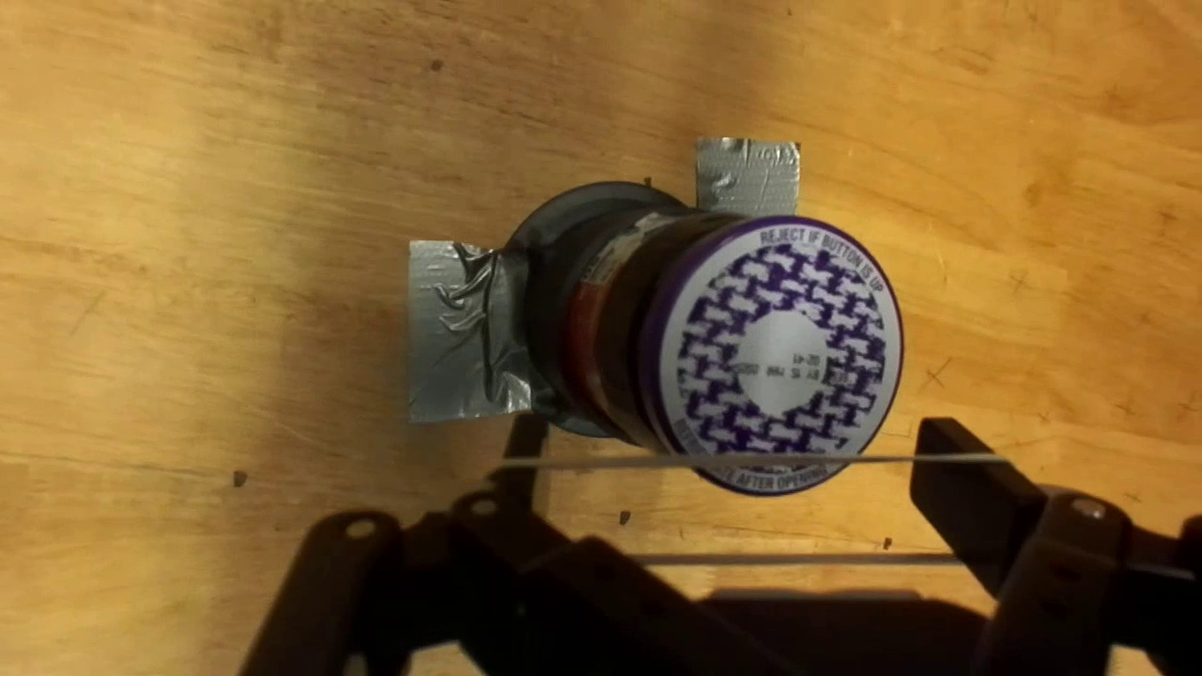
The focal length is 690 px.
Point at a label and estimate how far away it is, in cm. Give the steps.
Location: (778, 372)
Edge pixels: (777, 218), (777, 453)
Span in pixels = 453 - 218 = 235 px
True span ≈ 5.7 cm
Depth = focal length * true span / span in pixels = 690 * 5.7 / 235 = 16.7 cm
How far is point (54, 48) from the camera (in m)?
0.223
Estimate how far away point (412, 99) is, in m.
0.253
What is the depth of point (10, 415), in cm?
23.1
